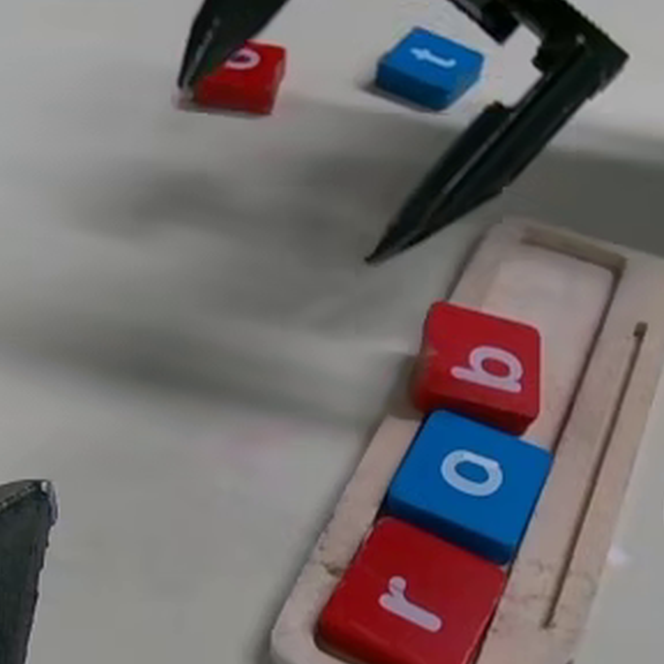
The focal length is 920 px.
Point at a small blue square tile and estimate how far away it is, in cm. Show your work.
Location: (469, 480)
Endpoints: (407, 454), (530, 511)
Apparent size = sqrt((530 - 407)^2 + (511 - 454)^2) = 136 px
Physical size ≈ 3.2 cm
Distance = focal length * physical size / apparent size = 920 * 3.2 / 136 = 21.6 cm
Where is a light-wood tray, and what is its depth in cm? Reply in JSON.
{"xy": [600, 300], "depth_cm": 27.4}
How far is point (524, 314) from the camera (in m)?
0.267
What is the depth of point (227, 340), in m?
0.259
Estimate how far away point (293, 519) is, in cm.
22.1
